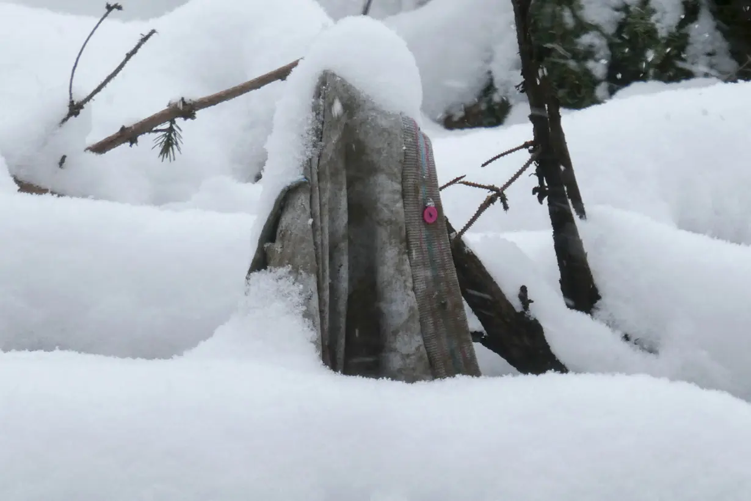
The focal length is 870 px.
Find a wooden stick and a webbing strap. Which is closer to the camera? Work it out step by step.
Wooden stick: pixel (187, 110), depth ≈ 78.7 cm
Webbing strap: pixel (433, 263), depth ≈ 56.4 cm
Compare the depths: 56.4 < 78.7
Closer to the camera: webbing strap
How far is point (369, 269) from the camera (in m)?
0.56
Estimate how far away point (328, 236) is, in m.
0.55
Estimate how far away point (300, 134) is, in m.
0.55
